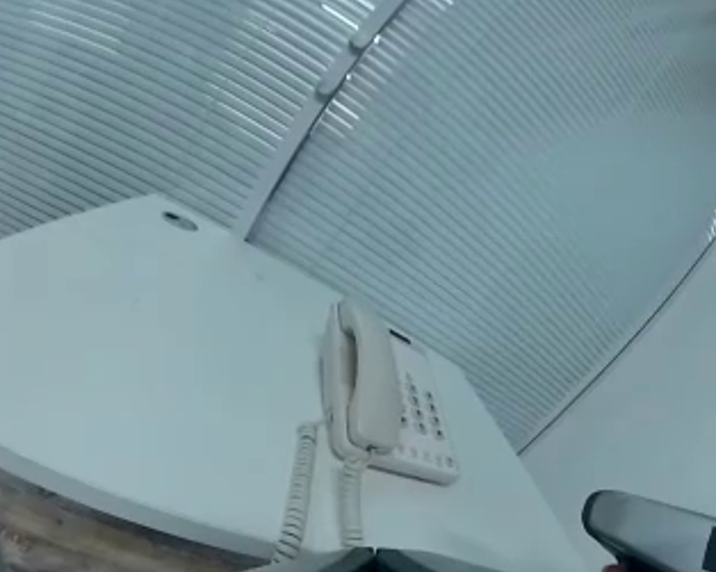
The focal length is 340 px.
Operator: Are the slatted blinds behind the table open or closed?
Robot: Closed
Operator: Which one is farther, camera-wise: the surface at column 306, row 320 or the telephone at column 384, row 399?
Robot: the surface at column 306, row 320
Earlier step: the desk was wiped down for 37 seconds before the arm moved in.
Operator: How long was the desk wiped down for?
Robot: 37 seconds
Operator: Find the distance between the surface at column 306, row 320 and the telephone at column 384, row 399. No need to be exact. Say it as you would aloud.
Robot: twenty-five centimetres
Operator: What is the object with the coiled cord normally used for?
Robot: Making phone calls
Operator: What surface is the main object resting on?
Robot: It is resting on a smooth white tabletop.
